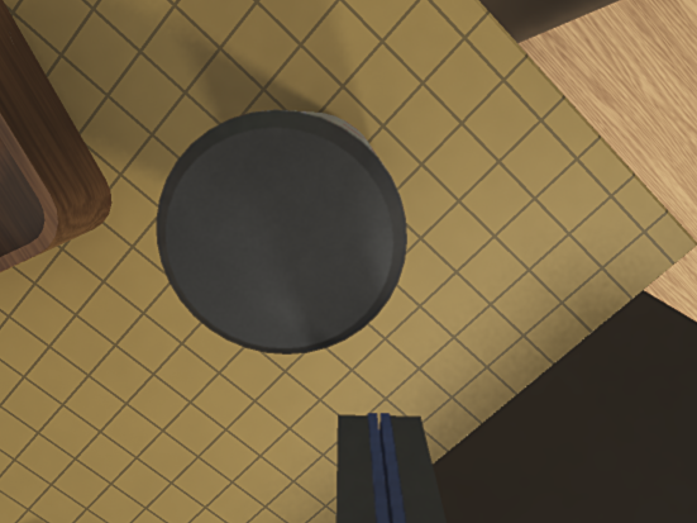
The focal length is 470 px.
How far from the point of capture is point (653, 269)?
24.9 centimetres

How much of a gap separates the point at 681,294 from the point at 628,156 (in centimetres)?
32.7

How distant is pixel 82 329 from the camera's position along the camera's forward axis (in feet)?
0.854

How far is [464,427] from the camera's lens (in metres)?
0.279

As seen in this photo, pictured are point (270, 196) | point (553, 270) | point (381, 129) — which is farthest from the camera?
point (553, 270)

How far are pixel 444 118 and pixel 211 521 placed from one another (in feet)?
0.915

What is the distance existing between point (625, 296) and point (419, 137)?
0.140m

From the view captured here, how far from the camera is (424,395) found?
272 mm

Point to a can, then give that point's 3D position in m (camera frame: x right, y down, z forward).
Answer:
(282, 231), at (-0.017, -0.008, 0.118)

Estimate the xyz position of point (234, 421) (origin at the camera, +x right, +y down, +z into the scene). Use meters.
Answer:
(-0.067, 0.094, 0.278)

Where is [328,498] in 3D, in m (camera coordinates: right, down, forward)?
(-0.013, 0.147, 0.294)

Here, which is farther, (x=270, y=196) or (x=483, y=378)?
(x=483, y=378)

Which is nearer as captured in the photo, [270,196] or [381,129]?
[270,196]

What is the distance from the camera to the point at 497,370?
0.267m

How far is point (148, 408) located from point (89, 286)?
0.261 feet

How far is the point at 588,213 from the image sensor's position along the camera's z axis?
24.0 cm

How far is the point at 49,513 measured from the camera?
0.981ft

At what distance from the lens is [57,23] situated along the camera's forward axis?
0.701 ft
